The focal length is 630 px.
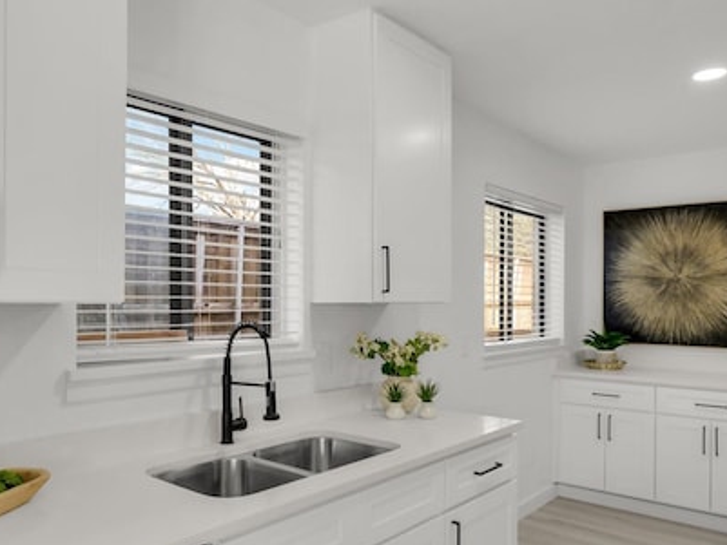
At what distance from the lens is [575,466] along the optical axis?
4.36m

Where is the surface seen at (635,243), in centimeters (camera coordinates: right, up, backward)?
(202, 21, -475)

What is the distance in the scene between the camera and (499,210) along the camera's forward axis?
4.09 meters

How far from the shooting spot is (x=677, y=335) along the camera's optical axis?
15.0 feet

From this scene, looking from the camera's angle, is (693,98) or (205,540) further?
(693,98)

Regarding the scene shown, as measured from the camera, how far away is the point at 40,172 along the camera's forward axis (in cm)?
140

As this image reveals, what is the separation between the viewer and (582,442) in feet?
14.2

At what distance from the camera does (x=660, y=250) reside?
182 inches

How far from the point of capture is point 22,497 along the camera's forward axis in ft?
4.51

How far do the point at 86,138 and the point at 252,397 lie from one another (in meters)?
1.11

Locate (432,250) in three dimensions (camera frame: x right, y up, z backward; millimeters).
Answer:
(292, 90, -2699)

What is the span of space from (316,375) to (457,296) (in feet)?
3.98

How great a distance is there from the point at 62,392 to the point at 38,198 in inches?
24.1

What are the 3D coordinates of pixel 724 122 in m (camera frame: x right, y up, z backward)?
(2.16, 0.89, -3.88)

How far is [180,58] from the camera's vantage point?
2101 mm

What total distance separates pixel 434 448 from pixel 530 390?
7.49ft

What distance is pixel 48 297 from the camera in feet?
4.58

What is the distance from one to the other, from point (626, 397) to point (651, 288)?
936mm

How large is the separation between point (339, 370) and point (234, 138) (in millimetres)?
1036

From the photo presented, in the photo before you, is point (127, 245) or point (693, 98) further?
point (693, 98)

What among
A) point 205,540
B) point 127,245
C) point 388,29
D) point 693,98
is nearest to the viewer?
point 205,540

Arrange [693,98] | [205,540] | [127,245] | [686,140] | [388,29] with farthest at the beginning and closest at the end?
[686,140], [693,98], [388,29], [127,245], [205,540]
